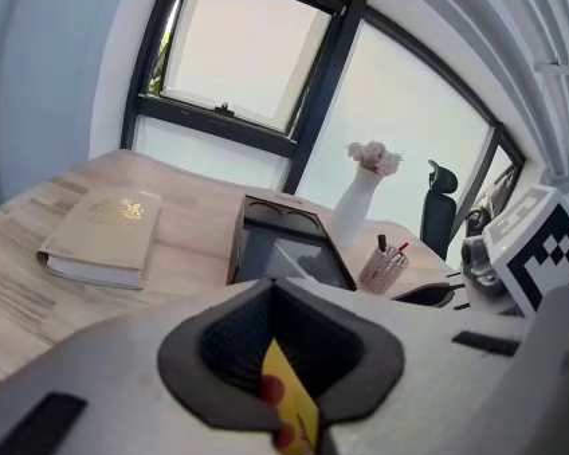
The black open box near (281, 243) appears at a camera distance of 0.399 m.
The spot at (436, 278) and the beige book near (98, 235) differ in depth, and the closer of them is the beige book near (98, 235).
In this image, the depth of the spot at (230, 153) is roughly 0.985 m.
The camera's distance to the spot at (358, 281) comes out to 0.493 m.
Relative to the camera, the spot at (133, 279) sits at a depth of 0.248 m.
